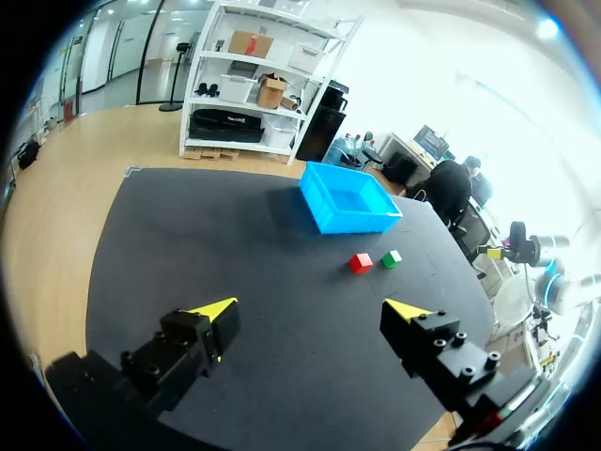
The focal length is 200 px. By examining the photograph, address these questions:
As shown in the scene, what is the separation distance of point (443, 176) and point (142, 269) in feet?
7.185

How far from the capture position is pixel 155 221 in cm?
26.3

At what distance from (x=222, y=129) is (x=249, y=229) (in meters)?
1.592

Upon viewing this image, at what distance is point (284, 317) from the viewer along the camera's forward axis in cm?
26.3

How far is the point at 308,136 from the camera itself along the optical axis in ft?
6.350

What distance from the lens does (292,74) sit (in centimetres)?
157.7

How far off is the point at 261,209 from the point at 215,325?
0.324 metres

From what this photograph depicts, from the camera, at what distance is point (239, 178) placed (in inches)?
16.63

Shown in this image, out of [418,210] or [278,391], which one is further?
[418,210]

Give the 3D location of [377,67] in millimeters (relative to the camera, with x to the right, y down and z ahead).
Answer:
(816, -1970, 1681)

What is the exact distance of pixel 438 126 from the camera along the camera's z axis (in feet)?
8.308

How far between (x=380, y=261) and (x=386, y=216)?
10.7cm

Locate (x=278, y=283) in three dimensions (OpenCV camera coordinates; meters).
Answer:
(-0.048, 0.082, 0.296)

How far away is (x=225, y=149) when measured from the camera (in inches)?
64.34

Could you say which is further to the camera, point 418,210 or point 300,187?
point 418,210

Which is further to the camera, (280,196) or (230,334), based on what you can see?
(280,196)

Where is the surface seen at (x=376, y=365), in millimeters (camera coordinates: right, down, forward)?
(108, 221, 253)

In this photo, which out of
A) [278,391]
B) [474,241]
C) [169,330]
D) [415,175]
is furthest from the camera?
[415,175]

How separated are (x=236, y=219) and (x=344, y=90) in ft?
6.994

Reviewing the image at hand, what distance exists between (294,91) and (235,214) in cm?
197.7

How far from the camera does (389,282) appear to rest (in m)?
0.391

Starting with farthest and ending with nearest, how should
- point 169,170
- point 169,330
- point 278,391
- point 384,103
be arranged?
point 384,103, point 169,170, point 278,391, point 169,330

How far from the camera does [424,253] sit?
1.770 feet
